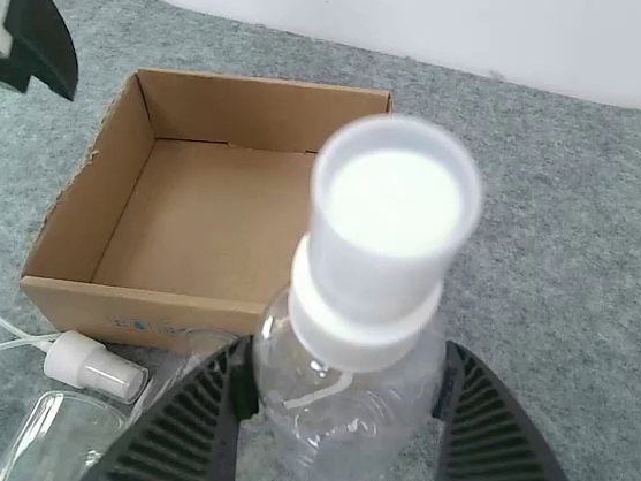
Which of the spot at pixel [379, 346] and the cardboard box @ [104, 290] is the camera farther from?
the cardboard box @ [104, 290]
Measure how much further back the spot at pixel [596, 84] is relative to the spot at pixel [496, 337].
11.0 cm
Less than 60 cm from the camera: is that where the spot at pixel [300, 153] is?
yep
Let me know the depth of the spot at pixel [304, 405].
10.9 cm
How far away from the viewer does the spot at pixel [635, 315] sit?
26.4 cm
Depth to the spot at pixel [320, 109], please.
30.4 cm
